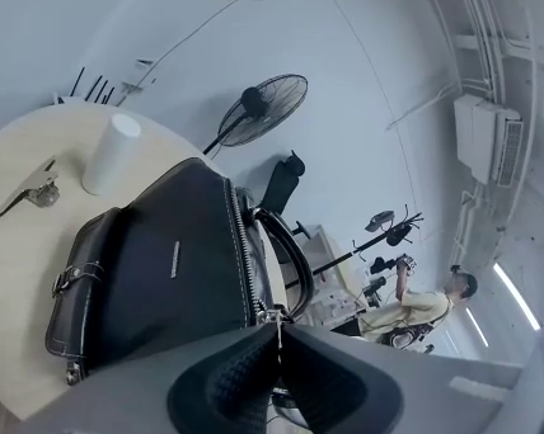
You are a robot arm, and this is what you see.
**Question:** Which is closer: the surface at (445,187), the surface at (389,130)?
**Answer:** Comparing how far the surface at (445,187) and the surface at (389,130) are from the camera, the nearer is the surface at (389,130).

**Question:** The surface at (314,112) and the surface at (374,180): how much farther off is the second one? No need to be exact.
**Answer:** The additional distance from the camera to the surface at (374,180), beyond the surface at (314,112), is 0.5m.

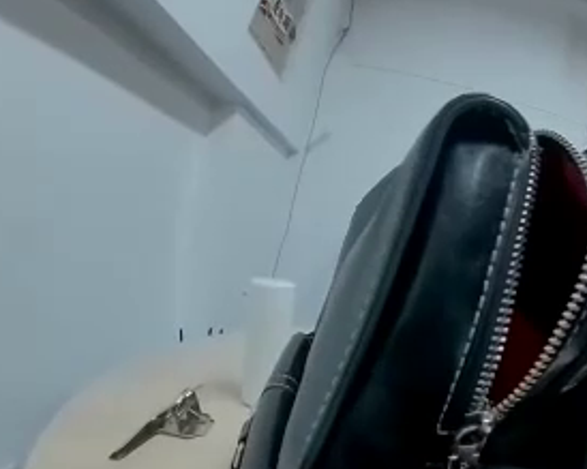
**Question:** Which is closer: the surface at (273,116), the surface at (275,165)?
**Answer:** Comparing how far the surface at (273,116) and the surface at (275,165) are from the camera, the nearer is the surface at (273,116).

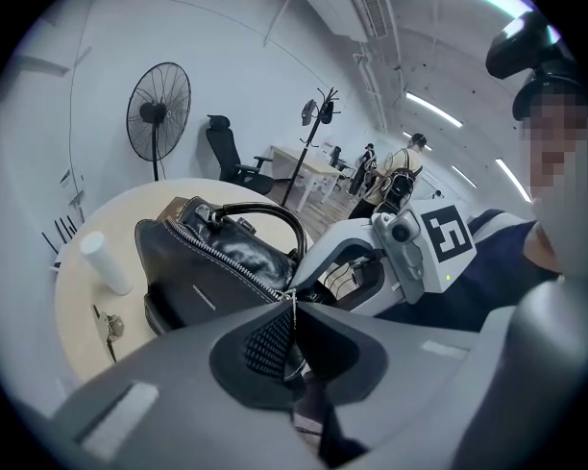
**Question:** Which is closer: the surface at (316,297), the surface at (284,108)?
**Answer:** Comparing how far the surface at (316,297) and the surface at (284,108) are from the camera, the nearer is the surface at (316,297).

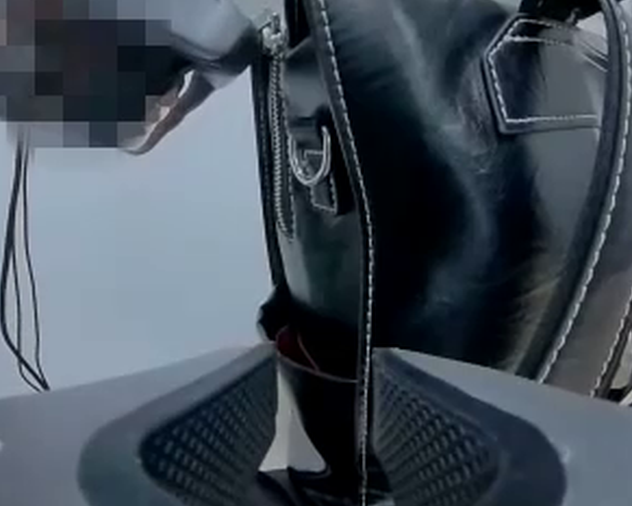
**Question:** Which is closer: the surface at (122,220), the surface at (263,283)?
**Answer:** Comparing how far the surface at (122,220) and the surface at (263,283) are from the camera, the nearer is the surface at (122,220).

